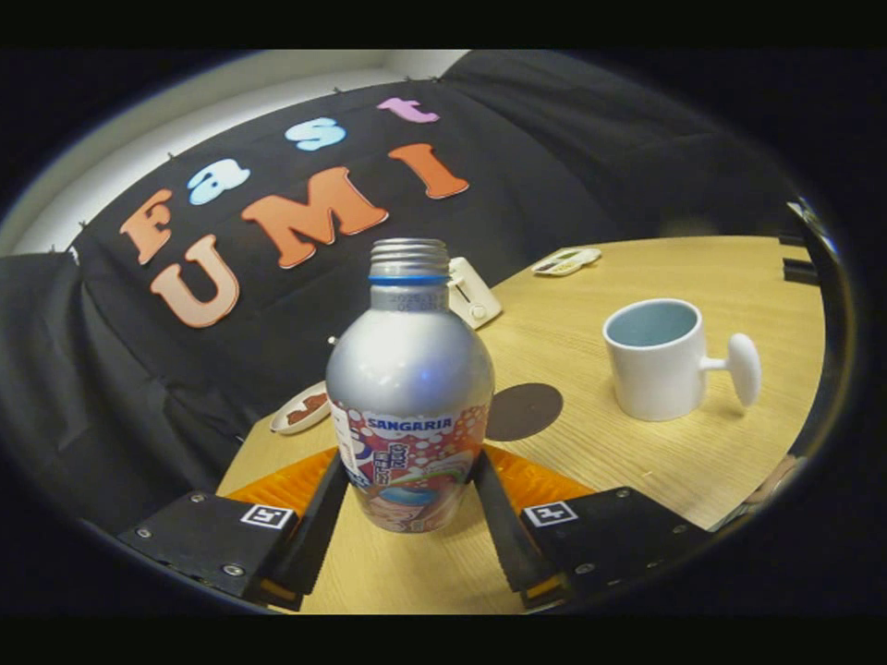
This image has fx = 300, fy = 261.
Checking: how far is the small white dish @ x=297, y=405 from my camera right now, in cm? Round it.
Roughly 66cm from the viewpoint.
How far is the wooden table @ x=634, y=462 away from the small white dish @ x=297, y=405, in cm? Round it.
About 65cm, straight-line.
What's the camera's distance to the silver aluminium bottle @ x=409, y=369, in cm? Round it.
9cm or so.
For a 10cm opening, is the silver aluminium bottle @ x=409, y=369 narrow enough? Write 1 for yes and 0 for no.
1
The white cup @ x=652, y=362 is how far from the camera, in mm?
It's roughly 129mm from the lens.
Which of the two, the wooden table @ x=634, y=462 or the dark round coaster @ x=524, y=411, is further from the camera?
My answer is the dark round coaster.
